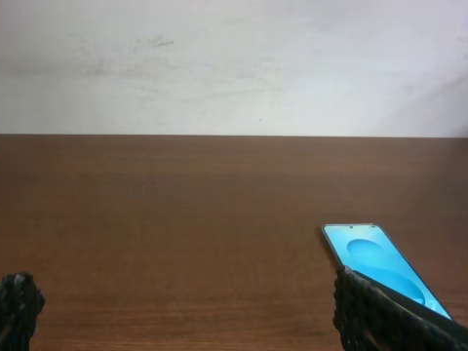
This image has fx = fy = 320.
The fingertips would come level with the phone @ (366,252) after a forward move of 19.7 cm.
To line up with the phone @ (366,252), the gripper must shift right.
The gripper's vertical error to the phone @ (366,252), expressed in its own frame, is 15.0 cm down.
